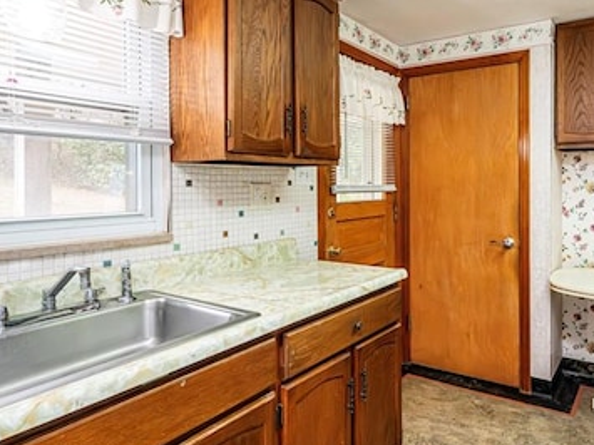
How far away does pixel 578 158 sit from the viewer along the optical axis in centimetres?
264

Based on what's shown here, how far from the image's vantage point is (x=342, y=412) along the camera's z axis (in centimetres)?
162

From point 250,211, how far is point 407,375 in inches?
69.6

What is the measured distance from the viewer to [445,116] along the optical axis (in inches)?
113

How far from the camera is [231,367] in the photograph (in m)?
1.25

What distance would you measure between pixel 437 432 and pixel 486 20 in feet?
7.79

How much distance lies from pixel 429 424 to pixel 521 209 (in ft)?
4.50

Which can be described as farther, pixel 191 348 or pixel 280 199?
pixel 280 199

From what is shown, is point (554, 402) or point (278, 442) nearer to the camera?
point (278, 442)

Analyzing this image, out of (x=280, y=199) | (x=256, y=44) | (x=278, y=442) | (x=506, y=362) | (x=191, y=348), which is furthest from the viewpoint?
(x=506, y=362)

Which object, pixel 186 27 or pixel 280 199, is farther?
pixel 280 199

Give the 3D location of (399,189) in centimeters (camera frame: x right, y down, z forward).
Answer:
(74, -24, 310)

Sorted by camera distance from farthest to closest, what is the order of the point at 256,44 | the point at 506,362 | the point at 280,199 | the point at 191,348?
the point at 506,362, the point at 280,199, the point at 256,44, the point at 191,348

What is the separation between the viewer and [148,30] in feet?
5.58

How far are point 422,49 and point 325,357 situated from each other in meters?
2.31

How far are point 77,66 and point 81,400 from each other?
109 cm

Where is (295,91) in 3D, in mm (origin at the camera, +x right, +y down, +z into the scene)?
(9, -528, 1806)

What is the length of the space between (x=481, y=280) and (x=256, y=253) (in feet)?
5.10

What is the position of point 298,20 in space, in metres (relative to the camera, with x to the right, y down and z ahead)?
(0.02, -0.81, 1.80)

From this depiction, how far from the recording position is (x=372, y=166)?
2.91 meters

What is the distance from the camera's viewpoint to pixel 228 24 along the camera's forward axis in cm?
157

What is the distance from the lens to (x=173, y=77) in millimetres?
1767

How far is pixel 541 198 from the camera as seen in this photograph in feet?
8.16
